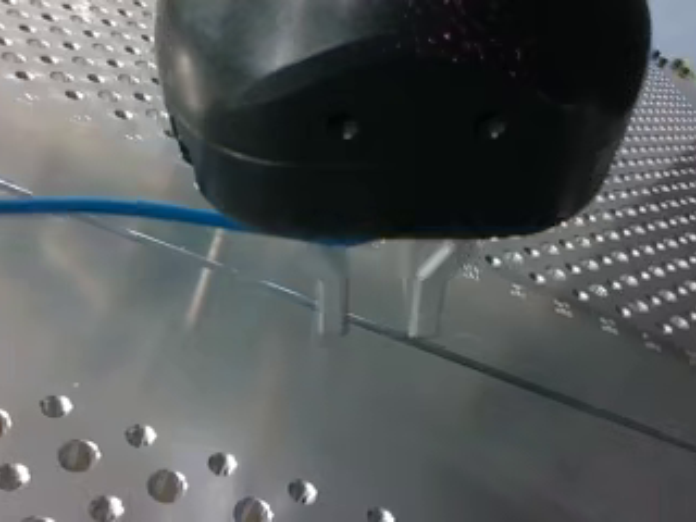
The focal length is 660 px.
How far away from the viewer does point 142,409 sit (meters)? 0.156 m or so.
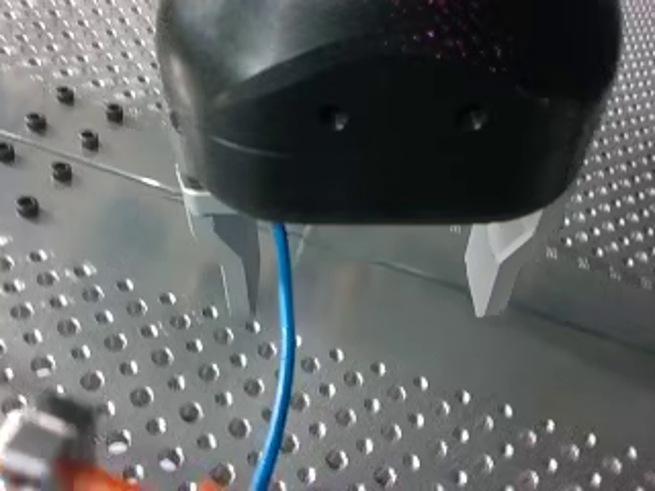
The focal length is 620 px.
How far away from the viewer does point 588,393 sit (meters)? 0.300 m or so.
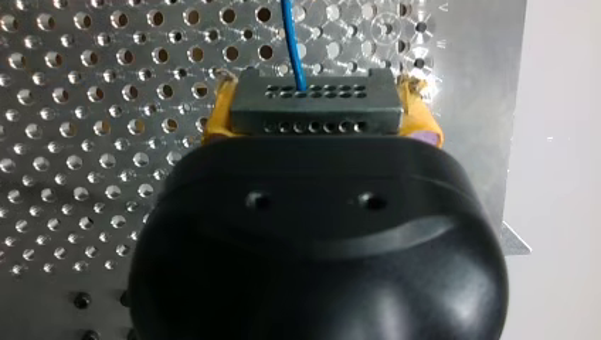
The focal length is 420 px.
How far away from the viewer does point 421,255 sit (meters)? 0.071 m or so.
